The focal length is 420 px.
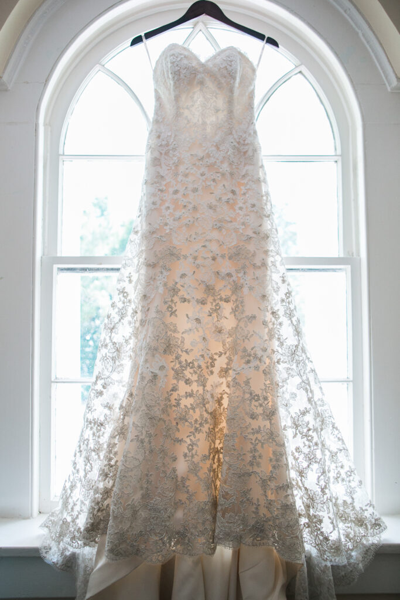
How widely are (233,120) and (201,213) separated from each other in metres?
0.32

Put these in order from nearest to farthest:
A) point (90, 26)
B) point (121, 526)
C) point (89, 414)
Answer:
point (121, 526)
point (89, 414)
point (90, 26)

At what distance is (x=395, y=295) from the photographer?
4.93 feet

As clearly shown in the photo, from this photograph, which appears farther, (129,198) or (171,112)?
(129,198)

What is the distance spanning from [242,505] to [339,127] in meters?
1.42

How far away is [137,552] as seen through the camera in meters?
1.02

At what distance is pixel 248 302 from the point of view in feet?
3.78

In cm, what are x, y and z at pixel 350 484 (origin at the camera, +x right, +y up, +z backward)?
(43, -53, -120)

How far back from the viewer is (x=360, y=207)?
1.58 meters

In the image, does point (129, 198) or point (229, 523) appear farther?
point (129, 198)

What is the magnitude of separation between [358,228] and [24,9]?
4.79ft

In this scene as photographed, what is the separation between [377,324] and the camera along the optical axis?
1.50 m

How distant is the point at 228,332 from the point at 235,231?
29 centimetres

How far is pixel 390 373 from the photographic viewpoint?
4.88 feet

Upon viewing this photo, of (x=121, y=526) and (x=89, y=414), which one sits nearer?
(x=121, y=526)

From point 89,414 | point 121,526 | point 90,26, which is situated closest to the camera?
point 121,526

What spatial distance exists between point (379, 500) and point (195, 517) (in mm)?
799

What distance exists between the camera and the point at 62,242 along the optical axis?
1.64 meters

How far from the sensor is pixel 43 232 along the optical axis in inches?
62.9

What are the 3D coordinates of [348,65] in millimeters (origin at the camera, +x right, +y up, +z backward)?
(555, 873, -1563)

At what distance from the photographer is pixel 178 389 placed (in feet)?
3.67

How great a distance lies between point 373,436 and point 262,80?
55.9 inches

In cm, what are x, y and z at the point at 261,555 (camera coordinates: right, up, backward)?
(15, -64, -104)
